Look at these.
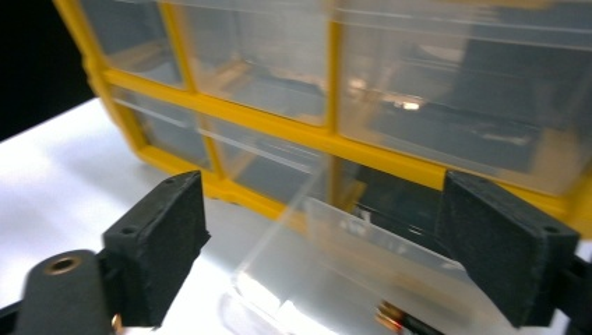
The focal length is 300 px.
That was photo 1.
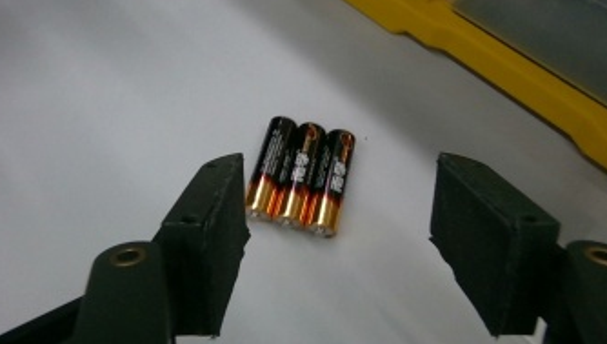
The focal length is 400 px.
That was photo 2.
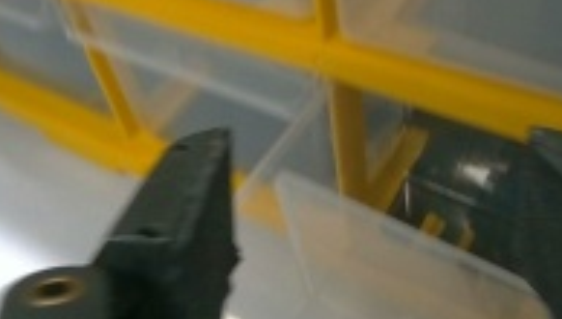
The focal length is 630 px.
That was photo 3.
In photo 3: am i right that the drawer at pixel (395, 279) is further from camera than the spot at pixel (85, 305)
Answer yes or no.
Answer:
Yes.
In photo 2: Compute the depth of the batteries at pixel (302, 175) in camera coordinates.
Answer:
17.2cm.
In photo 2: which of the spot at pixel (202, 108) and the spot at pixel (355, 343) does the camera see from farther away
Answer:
The spot at pixel (202, 108).
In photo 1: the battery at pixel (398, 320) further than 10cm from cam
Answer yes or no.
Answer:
Yes.
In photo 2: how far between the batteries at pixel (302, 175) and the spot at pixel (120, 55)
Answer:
13.2cm.
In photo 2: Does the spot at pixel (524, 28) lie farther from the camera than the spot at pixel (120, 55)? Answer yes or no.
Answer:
No.
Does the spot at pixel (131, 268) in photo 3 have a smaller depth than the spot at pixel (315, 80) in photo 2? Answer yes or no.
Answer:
Yes.
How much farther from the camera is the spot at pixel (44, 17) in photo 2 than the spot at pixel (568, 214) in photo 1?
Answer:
10.6cm.
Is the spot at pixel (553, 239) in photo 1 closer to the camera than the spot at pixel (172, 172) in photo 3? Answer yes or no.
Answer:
Yes.
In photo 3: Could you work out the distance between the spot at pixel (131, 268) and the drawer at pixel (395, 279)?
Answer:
11.8cm.
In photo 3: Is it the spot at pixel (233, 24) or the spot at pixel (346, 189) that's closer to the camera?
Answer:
The spot at pixel (233, 24).
